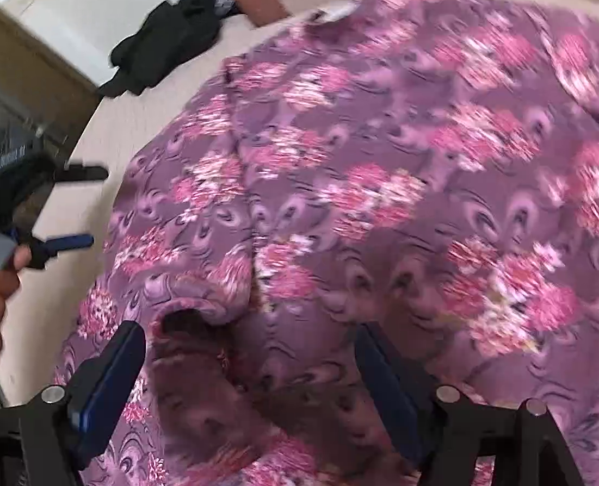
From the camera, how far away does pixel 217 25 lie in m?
0.469

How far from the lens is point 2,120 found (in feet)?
2.541

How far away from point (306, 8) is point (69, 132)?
3.503 ft

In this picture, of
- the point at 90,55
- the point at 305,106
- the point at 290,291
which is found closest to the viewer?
the point at 290,291

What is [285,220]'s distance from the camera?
7.23 inches

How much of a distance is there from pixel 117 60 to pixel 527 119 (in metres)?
0.607

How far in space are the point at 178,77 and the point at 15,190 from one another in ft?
0.975

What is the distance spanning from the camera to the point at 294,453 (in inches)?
4.64

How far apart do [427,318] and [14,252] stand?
29.2 cm

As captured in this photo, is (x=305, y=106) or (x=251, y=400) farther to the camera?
(x=305, y=106)

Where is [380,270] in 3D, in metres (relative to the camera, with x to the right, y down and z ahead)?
(0.036, 0.012, 0.147)

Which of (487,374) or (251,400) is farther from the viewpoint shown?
(251,400)

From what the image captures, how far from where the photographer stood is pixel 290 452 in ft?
0.389

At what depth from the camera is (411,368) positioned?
84mm

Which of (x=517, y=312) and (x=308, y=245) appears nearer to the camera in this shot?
(x=517, y=312)

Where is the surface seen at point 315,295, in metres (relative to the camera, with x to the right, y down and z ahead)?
(0.008, 0.024, 0.155)

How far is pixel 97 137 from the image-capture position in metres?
0.470

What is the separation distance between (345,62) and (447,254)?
0.166 metres

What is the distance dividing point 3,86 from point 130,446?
1.311 m

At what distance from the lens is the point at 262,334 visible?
15.8 cm

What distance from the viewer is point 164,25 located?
44.1 centimetres

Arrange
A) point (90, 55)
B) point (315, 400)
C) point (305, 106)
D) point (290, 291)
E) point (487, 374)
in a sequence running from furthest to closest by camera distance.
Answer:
point (90, 55)
point (305, 106)
point (290, 291)
point (315, 400)
point (487, 374)

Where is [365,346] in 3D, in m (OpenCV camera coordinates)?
(0.021, 0.032, 0.101)
